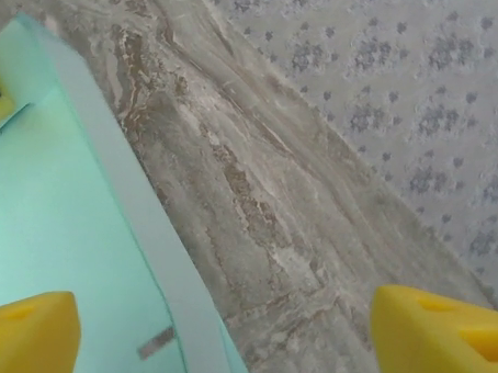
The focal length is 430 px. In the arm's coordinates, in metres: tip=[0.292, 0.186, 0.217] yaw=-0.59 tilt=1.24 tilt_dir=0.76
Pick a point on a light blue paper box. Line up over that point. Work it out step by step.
Light blue paper box: pixel (34, 205)
Going straight down, the gripper lands: below the image
Offset right in the image ≈ -0.034 m
Offset up in the image ≈ 0.085 m
Image right, in the arm's axes = (cos(yaw), sin(yaw)) = (cos(-0.59), sin(-0.59)) = (0.831, -0.556)
Image up, in the arm's axes = (-sin(yaw), cos(yaw)) = (0.556, 0.831)
Move = offset right × image right + offset up × image up = -0.034 × (0.831, -0.556) + 0.085 × (0.556, 0.831) = (0.019, 0.090) m
Target = tip + move = (0.292, 0.186) + (0.019, 0.090) = (0.311, 0.276) m
Distance to move = √(0.019² + 0.090²) = 0.092 m
Lined up to begin with (within 0.02 m)? 0.092 ≥ 0.02, so no
